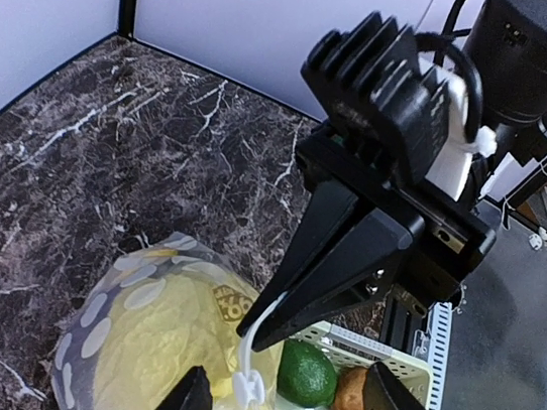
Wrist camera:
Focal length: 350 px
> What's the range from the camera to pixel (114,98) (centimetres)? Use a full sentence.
Along the camera's viewing axis, pixel (114,98) is 55.1 centimetres out.
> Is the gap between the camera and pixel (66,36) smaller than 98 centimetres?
Yes
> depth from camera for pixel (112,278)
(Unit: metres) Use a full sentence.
Looking through the camera, pixel (112,278) is about 0.235 metres away.
